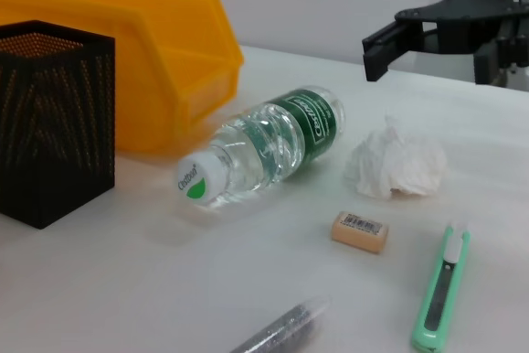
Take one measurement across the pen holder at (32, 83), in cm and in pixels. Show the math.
Actual size ≈ 13.8 cm
Edges: (28, 22), (49, 224)
Apparent size = √((49 − 28)² + (224 − 22)²) = 203 px
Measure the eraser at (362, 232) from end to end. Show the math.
Actual size ≈ 3.3 cm
Edges: (334, 224), (385, 240)
Apparent size = √((385 − 334)² + (240 − 224)²) = 53 px
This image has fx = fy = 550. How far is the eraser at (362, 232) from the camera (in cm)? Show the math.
Depth = focal length × actual size / apparent size = 550 × 3.3 / 53 = 34.2 cm
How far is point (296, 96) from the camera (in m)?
0.439
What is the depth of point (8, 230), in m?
0.342
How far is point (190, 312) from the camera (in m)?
0.287
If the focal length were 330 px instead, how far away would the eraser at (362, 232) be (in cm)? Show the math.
Depth = focal length × actual size / apparent size = 330 × 3.3 / 53 = 20.5 cm
